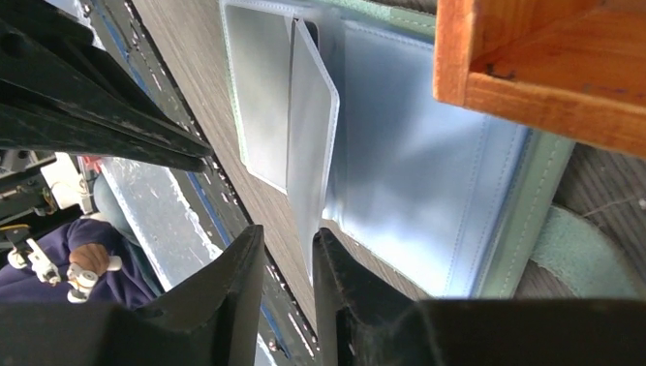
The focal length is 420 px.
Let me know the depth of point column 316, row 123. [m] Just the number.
0.136
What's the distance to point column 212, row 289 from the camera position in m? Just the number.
0.087
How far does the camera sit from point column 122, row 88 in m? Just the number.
0.186
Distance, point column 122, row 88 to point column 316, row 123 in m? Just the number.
0.106
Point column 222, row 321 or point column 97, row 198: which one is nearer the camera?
point column 222, row 321
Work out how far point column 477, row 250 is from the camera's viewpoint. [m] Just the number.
0.134
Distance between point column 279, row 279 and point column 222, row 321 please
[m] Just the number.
0.239
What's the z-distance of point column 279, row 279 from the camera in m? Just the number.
0.302
